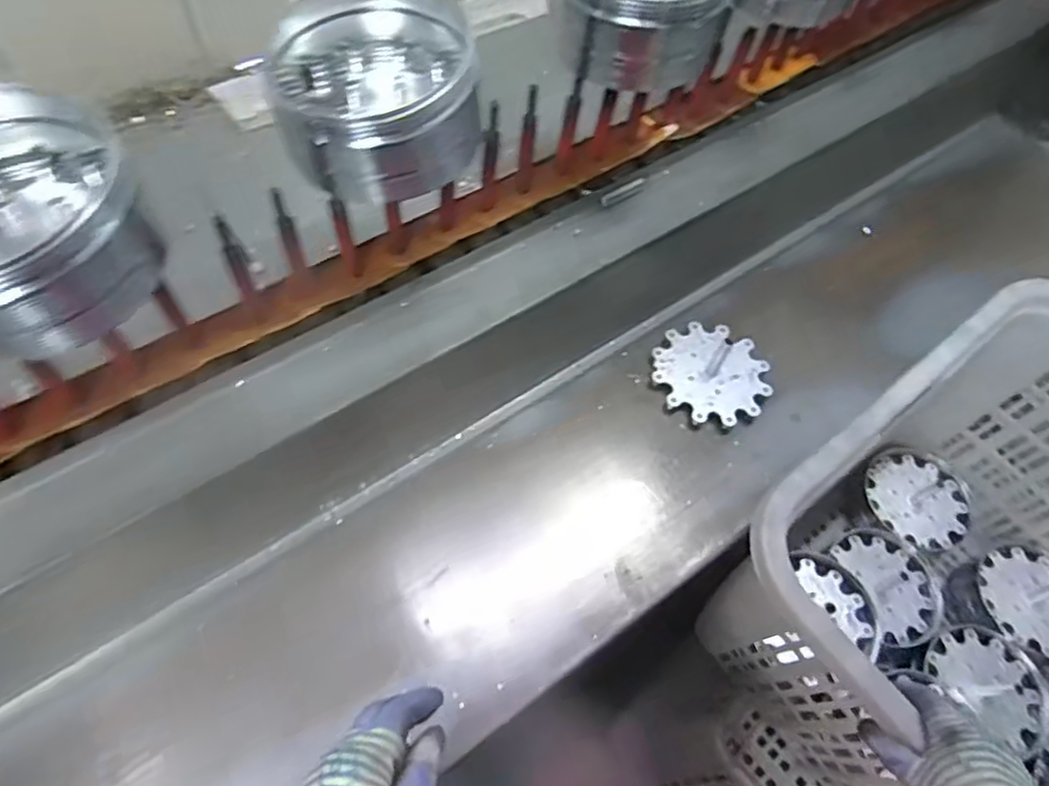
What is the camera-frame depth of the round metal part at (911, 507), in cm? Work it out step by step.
Opposite edges: (866, 500), (971, 501)
True span parallel to the image plane ≈ 16.5 cm
Span in the image = √((971 − 866)² + (501 − 500)²) = 105 px
Focal length ≈ 660 px
Depth = focal length × true span ÷ span in the image = 660 × 16.5 ÷ 105 = 103.7 cm
